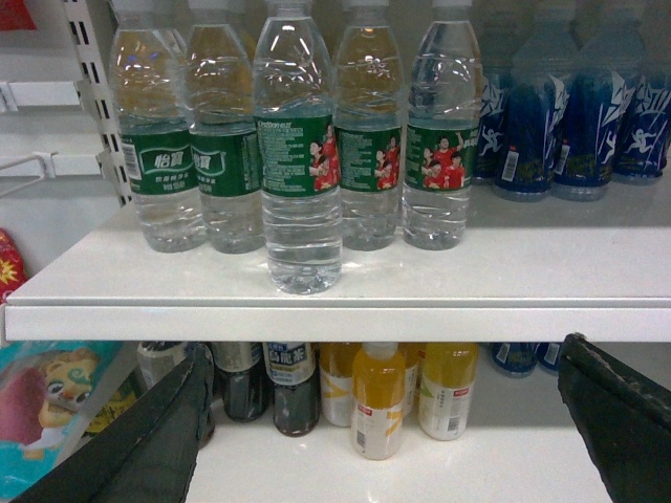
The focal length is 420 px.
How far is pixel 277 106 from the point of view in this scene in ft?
0.904

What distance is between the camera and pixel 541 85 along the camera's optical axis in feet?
1.491

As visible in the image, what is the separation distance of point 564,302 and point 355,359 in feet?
0.798

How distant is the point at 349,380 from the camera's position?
0.533 meters

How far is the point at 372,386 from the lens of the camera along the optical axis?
48.1 centimetres

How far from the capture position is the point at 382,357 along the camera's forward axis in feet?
1.549

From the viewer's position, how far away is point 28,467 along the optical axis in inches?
17.56

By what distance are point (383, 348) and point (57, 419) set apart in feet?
1.295

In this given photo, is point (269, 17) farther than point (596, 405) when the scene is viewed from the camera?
Yes

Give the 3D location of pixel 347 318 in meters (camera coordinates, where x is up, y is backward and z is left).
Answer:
(-0.045, -0.339, -0.004)

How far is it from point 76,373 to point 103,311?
0.918 ft

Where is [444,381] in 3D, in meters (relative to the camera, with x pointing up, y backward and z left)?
(-0.147, -0.511, -0.123)

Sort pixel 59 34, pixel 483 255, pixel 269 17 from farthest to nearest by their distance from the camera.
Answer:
1. pixel 59 34
2. pixel 483 255
3. pixel 269 17

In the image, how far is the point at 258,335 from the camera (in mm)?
346

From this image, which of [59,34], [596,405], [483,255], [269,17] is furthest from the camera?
[59,34]

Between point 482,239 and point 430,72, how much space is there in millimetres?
175

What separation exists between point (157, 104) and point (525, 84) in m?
0.382

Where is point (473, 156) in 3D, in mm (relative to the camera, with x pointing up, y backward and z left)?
(94, -371, -116)

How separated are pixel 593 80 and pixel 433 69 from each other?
23.7 centimetres

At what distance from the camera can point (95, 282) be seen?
36.8 cm

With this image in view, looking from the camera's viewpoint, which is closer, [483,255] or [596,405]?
[596,405]

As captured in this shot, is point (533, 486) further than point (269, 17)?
Yes

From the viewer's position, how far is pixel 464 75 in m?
0.340
